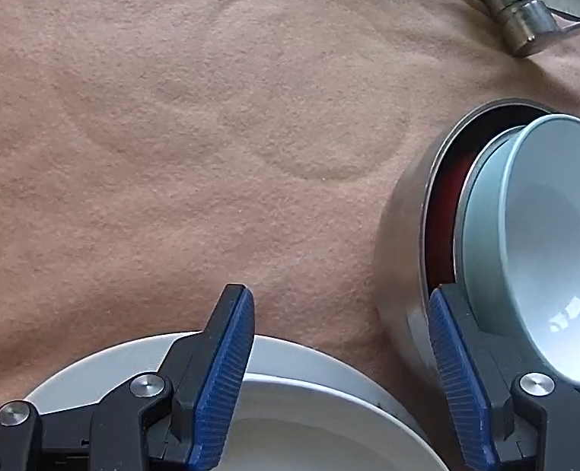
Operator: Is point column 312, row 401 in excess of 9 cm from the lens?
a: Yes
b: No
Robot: a
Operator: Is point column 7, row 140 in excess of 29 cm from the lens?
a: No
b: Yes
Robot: a
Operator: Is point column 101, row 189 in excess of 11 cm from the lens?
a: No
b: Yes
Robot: b
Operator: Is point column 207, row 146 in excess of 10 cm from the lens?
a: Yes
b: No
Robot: a
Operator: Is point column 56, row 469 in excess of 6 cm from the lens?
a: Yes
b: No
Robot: a
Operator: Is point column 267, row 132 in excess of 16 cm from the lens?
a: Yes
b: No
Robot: a
